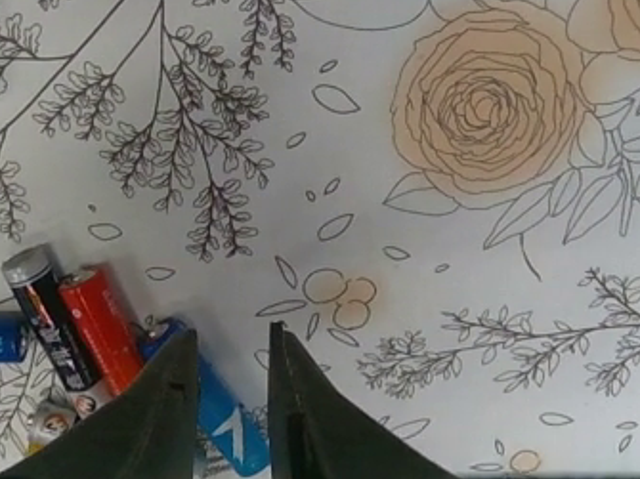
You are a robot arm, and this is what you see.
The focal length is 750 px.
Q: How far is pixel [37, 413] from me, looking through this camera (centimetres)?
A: It's roughly 17.5 centimetres from the lens.
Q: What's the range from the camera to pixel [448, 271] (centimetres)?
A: 17.1 centimetres.
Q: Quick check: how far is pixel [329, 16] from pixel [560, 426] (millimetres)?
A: Roughly 115 millimetres in a straight line.
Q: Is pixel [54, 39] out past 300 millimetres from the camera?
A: nope
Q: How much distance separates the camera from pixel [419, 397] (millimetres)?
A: Roughly 183 millimetres from the viewpoint.
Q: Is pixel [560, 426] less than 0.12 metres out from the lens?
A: nope
